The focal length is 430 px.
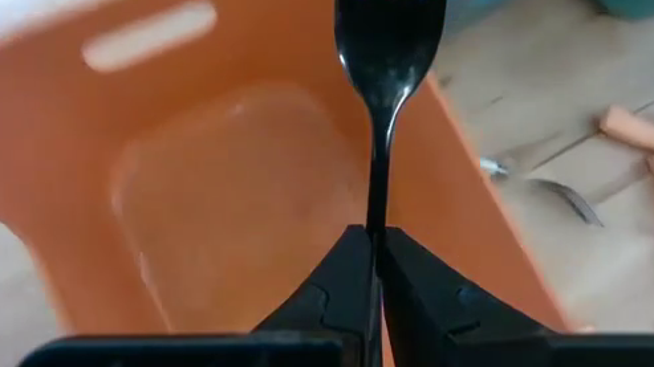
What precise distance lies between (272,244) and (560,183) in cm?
20.3

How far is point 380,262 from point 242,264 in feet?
0.613

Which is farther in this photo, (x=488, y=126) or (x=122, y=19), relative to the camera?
(x=488, y=126)

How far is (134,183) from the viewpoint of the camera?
26.0 cm

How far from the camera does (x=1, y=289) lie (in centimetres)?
25.2

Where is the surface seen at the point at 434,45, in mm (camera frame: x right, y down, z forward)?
(24, -30, 93)

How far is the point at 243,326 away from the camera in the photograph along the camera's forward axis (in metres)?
0.260

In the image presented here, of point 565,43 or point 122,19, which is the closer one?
point 122,19

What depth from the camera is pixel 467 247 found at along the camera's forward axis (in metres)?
0.203

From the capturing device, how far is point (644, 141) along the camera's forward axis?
30.0 cm

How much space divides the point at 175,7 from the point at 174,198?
118 millimetres

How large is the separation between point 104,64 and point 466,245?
0.634 ft

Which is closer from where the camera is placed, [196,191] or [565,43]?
[196,191]

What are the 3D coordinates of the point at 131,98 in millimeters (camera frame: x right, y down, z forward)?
(-105, -46, 230)

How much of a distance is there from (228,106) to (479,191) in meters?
0.169

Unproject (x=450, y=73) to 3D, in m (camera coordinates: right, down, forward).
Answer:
(0.087, -0.078, 0.299)

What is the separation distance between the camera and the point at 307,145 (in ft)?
0.912

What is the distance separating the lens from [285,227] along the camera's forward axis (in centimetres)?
27.0

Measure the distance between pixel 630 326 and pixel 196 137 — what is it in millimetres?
317

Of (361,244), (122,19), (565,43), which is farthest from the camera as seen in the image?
(565,43)

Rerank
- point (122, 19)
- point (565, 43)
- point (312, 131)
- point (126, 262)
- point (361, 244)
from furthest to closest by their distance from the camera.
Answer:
point (565, 43) → point (312, 131) → point (126, 262) → point (122, 19) → point (361, 244)

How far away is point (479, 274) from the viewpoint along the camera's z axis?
204 mm

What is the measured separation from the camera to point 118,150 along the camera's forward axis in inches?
9.98
